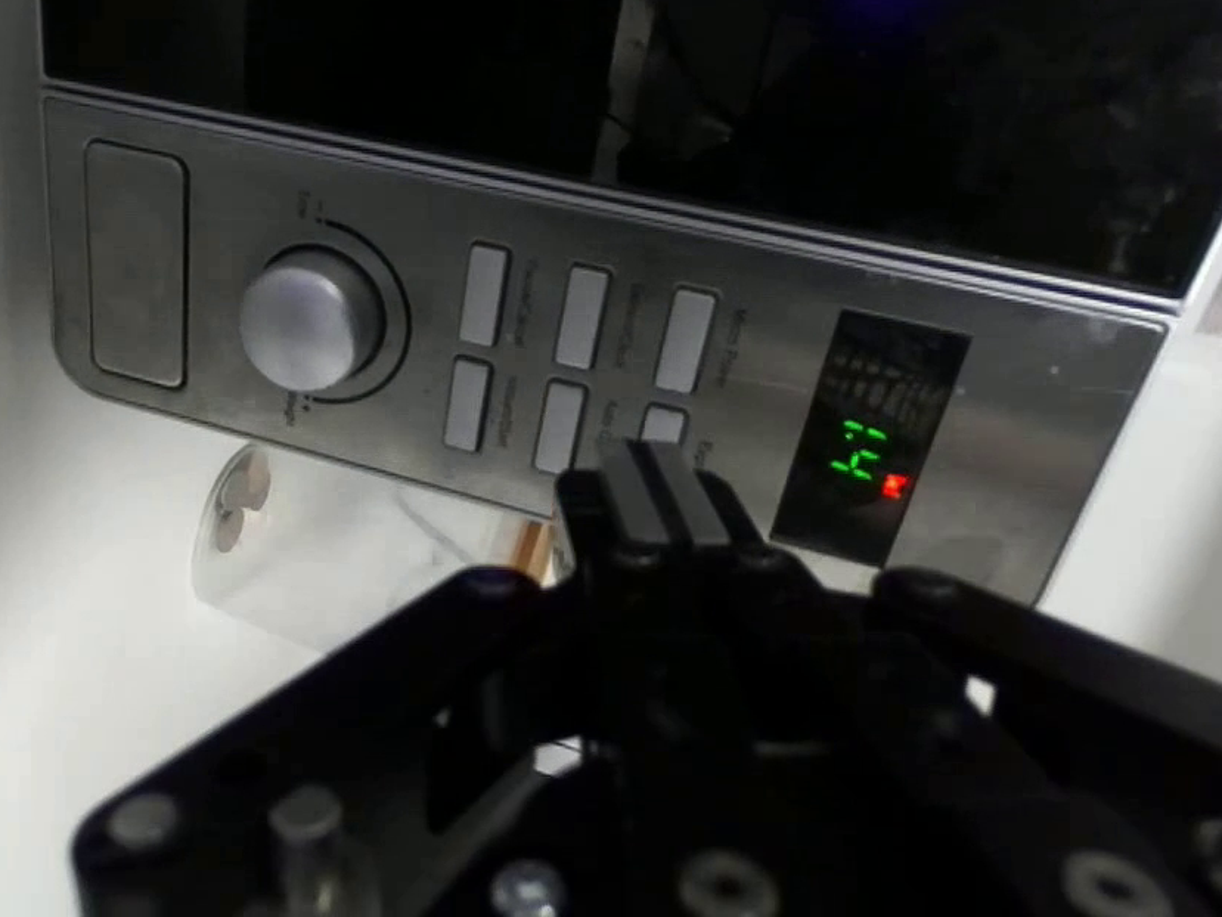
1. Quick one: is the lit display under 2 inches wide?
a) Yes b) No
a
2. In three-dimensional space, how far apart are the round knob near (x=309, y=321) and the lit display near (x=846, y=445)?
a) 2.4 inches b) 8.8 inches c) 16.9 inches d) 4.6 inches
d
3. Width of the round knob please.
a) 0.3 inches b) 0.6 inches c) 0.1 inches d) 1.2 inches
d
